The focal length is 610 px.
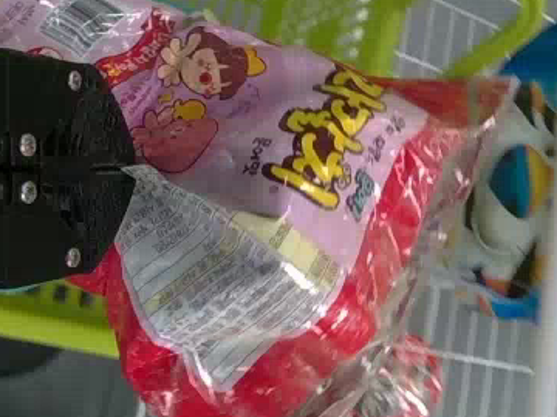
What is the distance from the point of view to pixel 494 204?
1.483 feet

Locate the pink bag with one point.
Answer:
[215,113]

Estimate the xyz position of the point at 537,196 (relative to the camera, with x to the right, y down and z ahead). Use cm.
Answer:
(18.6, -0.8, 42.4)

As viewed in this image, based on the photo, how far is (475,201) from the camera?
466 millimetres

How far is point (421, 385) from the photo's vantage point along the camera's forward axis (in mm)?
595

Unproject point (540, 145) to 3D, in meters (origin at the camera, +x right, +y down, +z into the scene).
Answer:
(0.192, -0.046, 0.429)

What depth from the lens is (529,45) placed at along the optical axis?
469mm

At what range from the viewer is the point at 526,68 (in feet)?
1.509

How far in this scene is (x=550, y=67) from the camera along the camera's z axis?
1.435 feet

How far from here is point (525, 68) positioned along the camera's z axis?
46.2 cm

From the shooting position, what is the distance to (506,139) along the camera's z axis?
45.0cm
